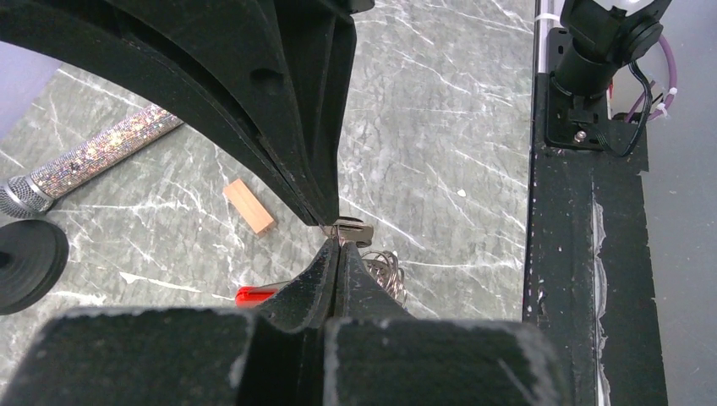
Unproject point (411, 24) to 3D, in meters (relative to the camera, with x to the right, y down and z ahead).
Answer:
(0.081, -0.271, 0.547)

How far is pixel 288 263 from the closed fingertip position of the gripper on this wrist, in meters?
0.263

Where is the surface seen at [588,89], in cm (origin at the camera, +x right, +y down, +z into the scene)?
(27.4, -13.8, 42.9)

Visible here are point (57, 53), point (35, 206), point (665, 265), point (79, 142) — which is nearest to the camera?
point (57, 53)

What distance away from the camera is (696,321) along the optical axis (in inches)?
13.31

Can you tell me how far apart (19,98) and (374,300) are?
0.686 metres

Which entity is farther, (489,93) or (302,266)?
(489,93)

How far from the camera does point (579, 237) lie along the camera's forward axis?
383mm

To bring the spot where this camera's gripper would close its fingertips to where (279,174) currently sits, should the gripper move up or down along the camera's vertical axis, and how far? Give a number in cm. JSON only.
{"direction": "up", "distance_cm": 2.8}

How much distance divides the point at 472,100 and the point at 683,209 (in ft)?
0.854

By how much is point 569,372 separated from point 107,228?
52.0 cm

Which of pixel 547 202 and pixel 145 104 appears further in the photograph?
pixel 145 104

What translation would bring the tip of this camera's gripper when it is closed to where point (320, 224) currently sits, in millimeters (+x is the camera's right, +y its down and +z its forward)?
(-10, -9, 3)

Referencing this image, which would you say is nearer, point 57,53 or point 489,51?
point 57,53

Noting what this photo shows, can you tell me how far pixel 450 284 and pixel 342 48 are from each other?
29.5cm

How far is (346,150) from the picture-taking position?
45.7 cm

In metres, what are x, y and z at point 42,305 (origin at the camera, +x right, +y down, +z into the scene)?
(-0.348, 0.111, 0.399)

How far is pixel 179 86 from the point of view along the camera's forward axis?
9.0 centimetres

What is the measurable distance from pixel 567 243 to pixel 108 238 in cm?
51.9

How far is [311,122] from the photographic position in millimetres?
125

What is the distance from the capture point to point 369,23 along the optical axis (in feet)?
1.823

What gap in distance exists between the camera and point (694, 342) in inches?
13.01

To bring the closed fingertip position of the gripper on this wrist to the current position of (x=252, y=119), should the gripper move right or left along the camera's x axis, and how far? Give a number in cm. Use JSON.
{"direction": "left", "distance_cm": 2.5}

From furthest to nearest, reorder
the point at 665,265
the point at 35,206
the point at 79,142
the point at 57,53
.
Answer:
1. the point at 79,142
2. the point at 35,206
3. the point at 665,265
4. the point at 57,53

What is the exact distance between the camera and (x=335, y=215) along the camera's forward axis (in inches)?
6.05

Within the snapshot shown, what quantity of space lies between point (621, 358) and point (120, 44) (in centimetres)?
42.2

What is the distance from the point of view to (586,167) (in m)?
0.416
